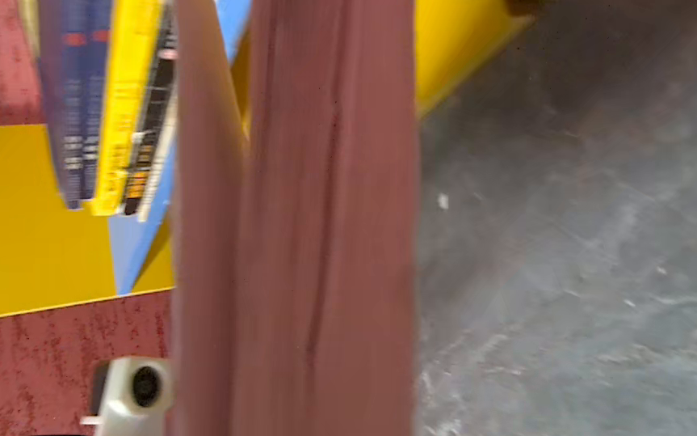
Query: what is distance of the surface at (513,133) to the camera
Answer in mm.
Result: 264
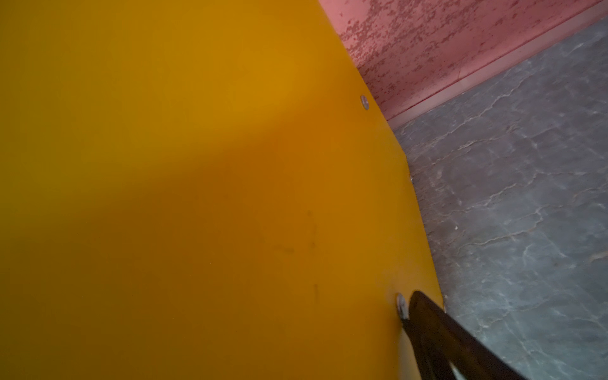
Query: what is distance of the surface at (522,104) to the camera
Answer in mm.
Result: 215
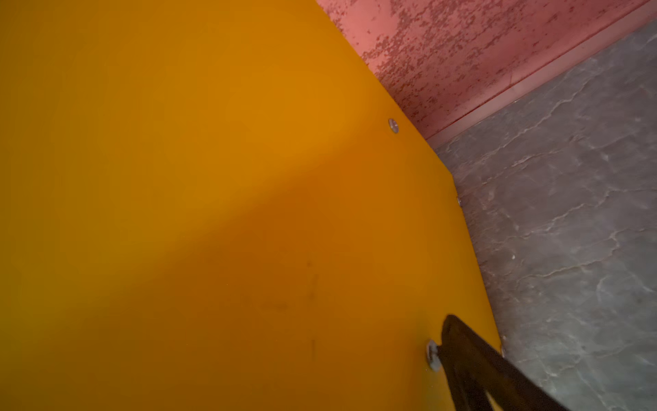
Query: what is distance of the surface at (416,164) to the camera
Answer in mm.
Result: 175
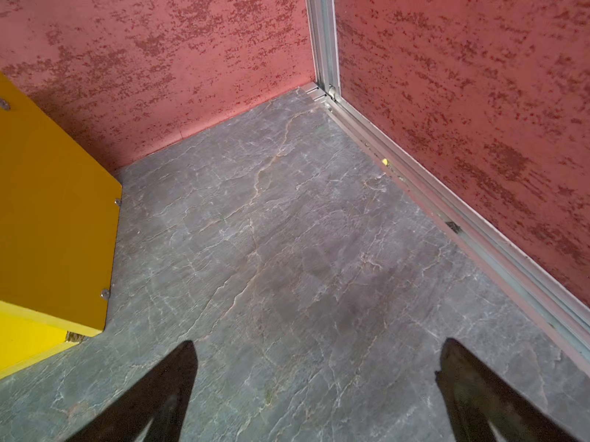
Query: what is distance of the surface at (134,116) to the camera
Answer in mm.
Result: 392
